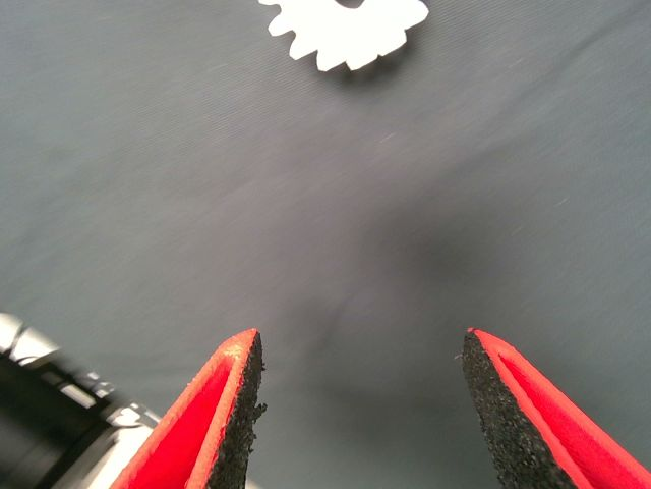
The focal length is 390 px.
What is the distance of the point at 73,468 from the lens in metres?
0.378

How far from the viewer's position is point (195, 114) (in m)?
0.138

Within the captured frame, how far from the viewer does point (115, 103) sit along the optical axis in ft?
0.461

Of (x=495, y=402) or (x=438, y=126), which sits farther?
(x=438, y=126)

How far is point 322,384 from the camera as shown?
156mm

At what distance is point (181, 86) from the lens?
0.136 meters

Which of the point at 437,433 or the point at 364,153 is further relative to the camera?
the point at 437,433

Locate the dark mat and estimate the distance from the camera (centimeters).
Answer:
(305, 204), 14.0 centimeters

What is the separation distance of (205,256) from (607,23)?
0.151m

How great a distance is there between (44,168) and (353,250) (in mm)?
124

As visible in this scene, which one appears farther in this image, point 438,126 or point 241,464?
point 438,126

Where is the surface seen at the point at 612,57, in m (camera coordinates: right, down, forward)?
(0.086, -0.059, 0.117)

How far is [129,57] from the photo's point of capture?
0.446ft

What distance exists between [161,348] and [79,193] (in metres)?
0.069

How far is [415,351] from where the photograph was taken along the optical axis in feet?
0.484

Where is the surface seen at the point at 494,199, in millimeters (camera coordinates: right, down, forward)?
(56, -18, 131)

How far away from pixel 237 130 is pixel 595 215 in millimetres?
124

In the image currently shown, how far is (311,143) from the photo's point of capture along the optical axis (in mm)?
135
